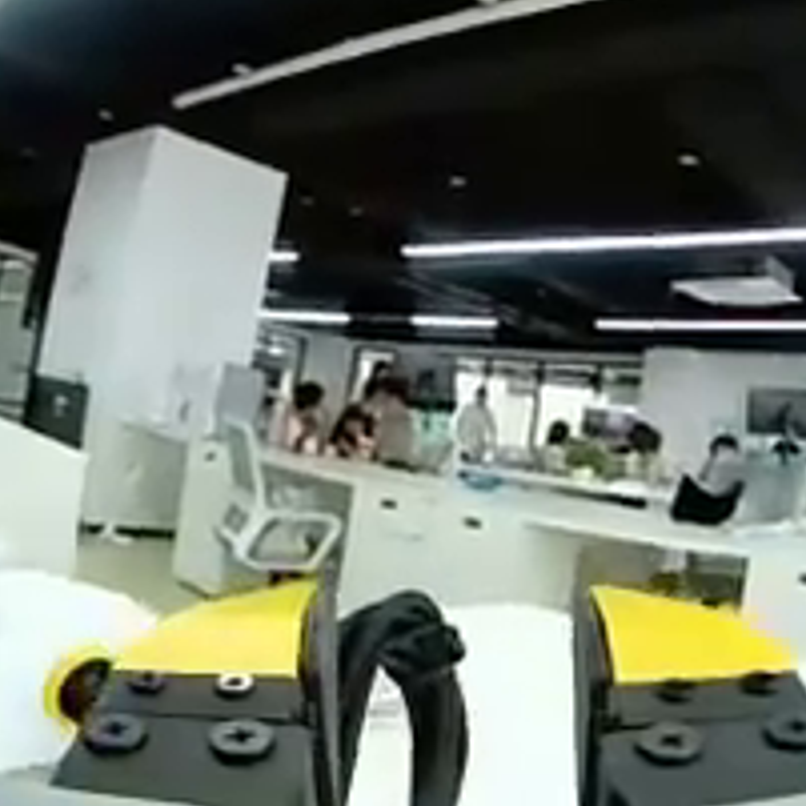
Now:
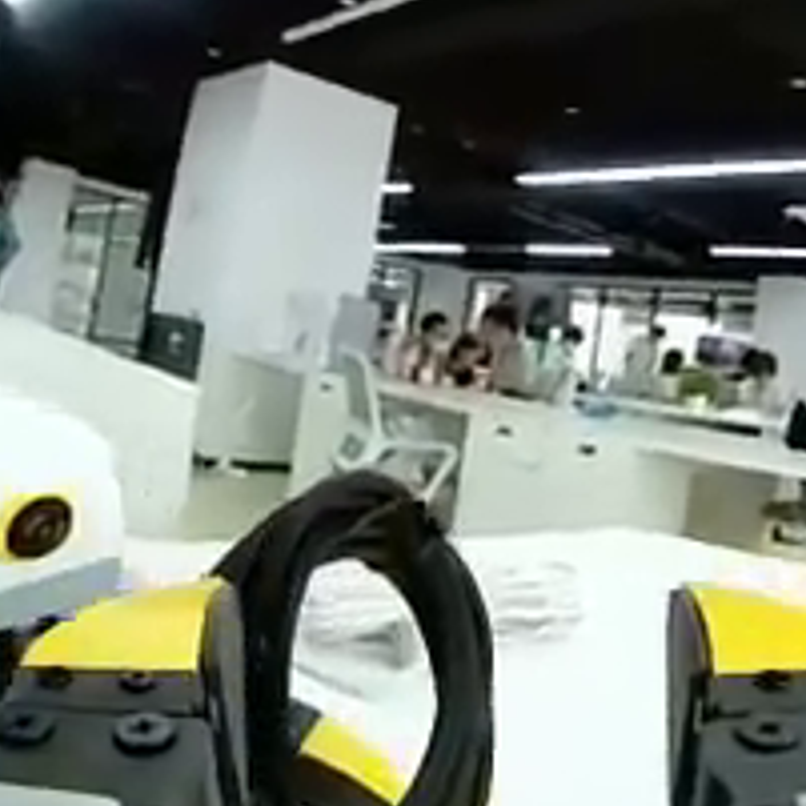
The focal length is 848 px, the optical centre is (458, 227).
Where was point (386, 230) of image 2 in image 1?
[272, 298]
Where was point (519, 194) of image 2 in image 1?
[405, 265]
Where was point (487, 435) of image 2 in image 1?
[371, 506]
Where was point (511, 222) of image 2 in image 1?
[396, 293]
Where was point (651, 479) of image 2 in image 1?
[538, 552]
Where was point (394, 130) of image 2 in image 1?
[283, 198]
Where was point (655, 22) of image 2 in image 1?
[545, 98]
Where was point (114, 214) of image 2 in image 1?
[1, 272]
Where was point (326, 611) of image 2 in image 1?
hidden
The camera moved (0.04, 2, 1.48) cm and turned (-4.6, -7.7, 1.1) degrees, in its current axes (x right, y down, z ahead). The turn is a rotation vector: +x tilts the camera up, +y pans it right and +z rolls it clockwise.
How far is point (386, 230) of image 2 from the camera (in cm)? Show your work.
Match in image 1: (272, 298)
Lens distortion: small
Corrected for the turn = (272, 298) rotated by (4.6, 7.7, -1.1) degrees = (390, 231)
Disparity in x = 390 − 386 = 4 px, too small to triangulate
Depth by eye ≈ 547.9 cm
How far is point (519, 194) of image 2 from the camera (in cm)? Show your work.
Match in image 1: (405, 265)
Lens distortion: small
Corrected for the turn = (405, 265) rotated by (4.6, 7.7, -1.1) degrees = (519, 197)
Disparity in y = 197 − 194 = 3 px, too small to triangulate
Depth by eye ≈ 522.3 cm
